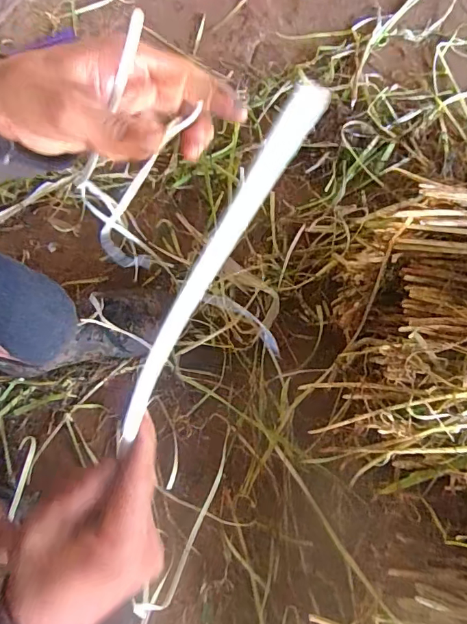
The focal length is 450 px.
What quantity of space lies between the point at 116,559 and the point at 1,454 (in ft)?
1.495

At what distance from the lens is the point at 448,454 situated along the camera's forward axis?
1.309ft

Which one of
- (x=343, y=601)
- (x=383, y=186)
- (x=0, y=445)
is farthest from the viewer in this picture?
(x=383, y=186)

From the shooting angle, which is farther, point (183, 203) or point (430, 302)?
point (183, 203)

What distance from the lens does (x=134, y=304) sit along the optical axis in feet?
1.946

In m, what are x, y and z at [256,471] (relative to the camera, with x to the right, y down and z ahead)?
(0.028, 0.198, 0.560)

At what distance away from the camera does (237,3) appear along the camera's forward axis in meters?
0.822

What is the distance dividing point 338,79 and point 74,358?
0.600 m

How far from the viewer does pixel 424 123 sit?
70.9cm

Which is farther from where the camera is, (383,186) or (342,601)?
(383,186)

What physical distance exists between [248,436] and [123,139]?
1.396 ft

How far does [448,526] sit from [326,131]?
0.562 metres

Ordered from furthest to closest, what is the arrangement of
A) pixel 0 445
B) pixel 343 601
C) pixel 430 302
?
pixel 0 445, pixel 343 601, pixel 430 302

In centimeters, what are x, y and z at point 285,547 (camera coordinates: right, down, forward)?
(6.1, 27.6, 52.9)

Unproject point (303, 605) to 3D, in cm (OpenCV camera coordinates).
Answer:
(7.8, 32.6, 50.3)

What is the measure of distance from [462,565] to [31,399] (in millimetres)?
531

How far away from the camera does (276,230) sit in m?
0.664

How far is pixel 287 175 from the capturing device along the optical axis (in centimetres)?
70.6

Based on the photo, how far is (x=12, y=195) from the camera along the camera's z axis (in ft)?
2.298

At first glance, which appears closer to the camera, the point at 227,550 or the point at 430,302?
the point at 430,302

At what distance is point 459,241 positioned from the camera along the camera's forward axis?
0.426 m

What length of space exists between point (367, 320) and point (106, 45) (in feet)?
1.181

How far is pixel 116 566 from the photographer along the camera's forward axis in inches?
8.59
